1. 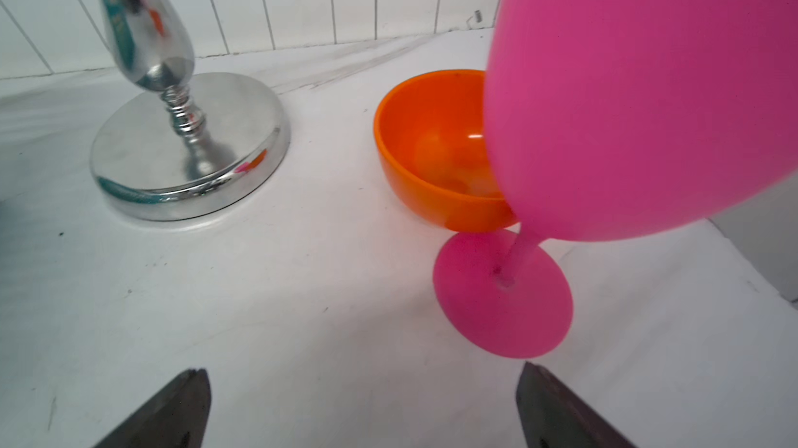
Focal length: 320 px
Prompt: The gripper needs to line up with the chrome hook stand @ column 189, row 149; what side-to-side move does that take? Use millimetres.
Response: Left: 126 millimetres

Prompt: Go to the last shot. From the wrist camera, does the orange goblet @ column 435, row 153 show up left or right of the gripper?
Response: Right

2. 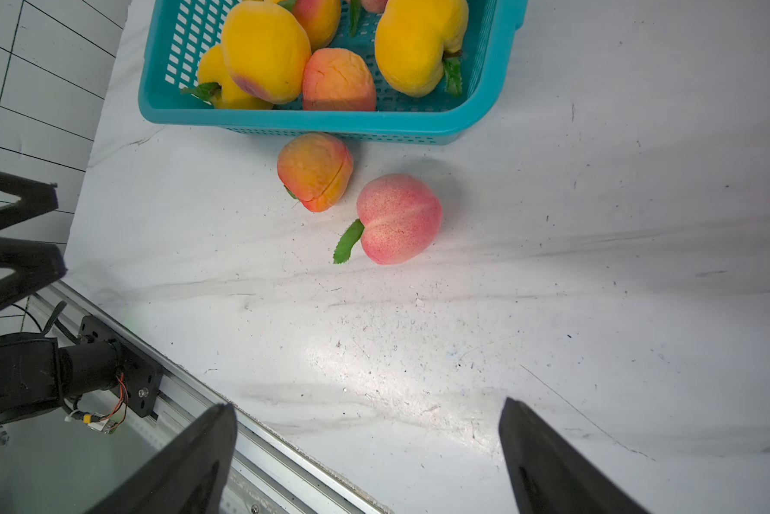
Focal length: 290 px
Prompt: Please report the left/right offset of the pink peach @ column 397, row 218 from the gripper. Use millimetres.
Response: Right: 22 millimetres

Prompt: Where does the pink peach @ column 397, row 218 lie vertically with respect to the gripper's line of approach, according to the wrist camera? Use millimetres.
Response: Up: 10 millimetres

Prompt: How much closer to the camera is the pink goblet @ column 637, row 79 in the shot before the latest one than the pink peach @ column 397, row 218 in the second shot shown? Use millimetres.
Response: 164 millimetres

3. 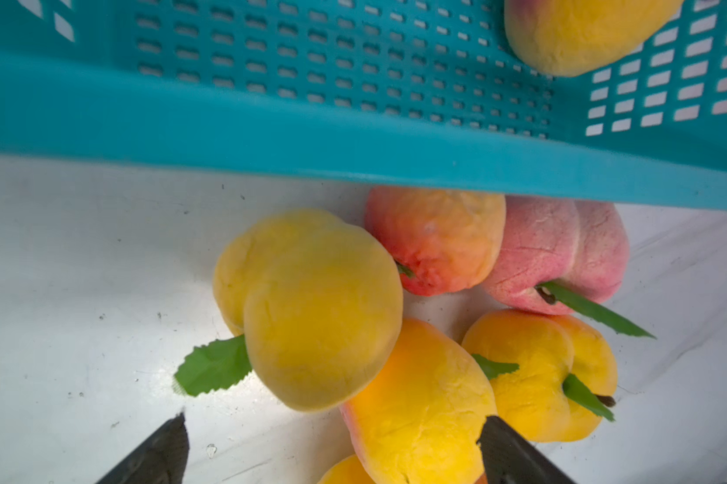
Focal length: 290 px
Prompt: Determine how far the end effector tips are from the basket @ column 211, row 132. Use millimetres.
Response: About 87 millimetres

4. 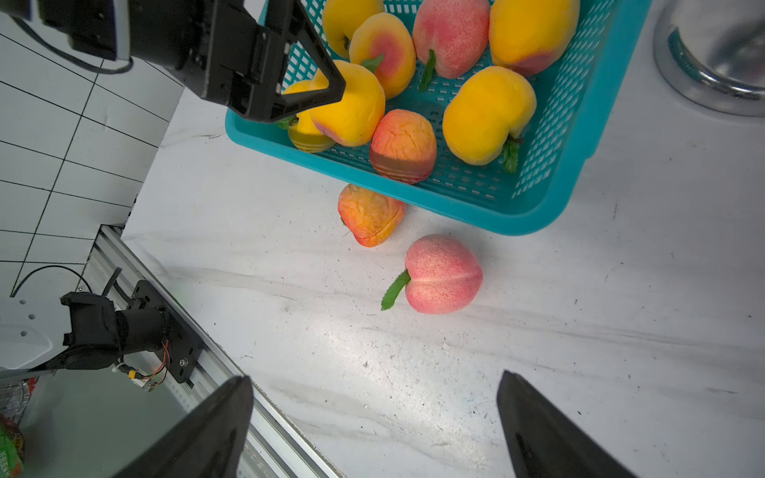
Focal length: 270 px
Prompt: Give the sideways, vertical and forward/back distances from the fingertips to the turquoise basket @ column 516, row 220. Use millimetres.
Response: Right: 98 millimetres, up: 16 millimetres, forward: 109 millimetres

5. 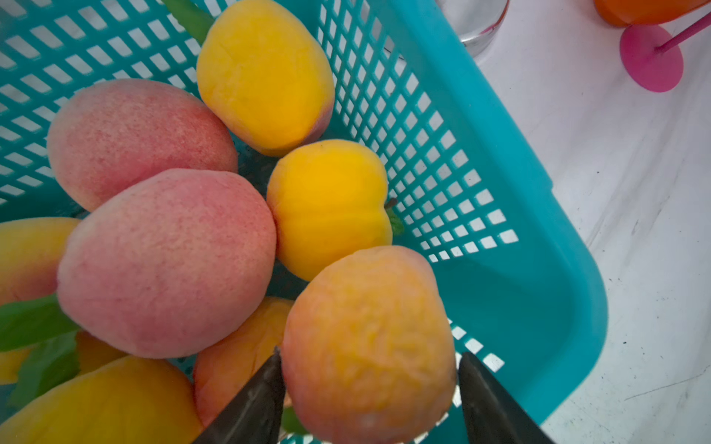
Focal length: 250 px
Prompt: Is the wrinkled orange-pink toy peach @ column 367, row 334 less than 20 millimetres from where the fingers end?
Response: No

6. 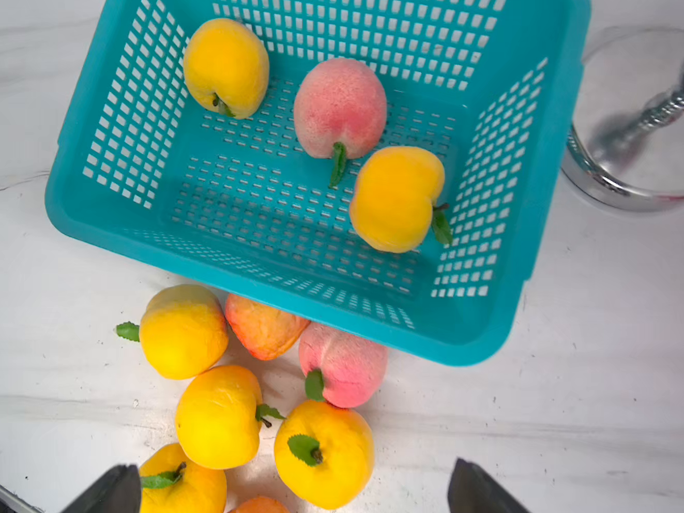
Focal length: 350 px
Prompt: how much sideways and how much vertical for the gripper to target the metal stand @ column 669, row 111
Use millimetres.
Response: Right: 298 millimetres, up: 81 millimetres

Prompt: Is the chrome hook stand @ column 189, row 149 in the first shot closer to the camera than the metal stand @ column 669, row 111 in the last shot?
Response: Yes

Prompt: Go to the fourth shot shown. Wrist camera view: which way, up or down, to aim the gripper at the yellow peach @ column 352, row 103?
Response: Up

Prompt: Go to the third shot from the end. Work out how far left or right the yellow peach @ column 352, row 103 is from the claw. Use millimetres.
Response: Left: 22 millimetres

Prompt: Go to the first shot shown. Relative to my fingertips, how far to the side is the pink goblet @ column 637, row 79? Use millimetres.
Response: Right: 54 millimetres

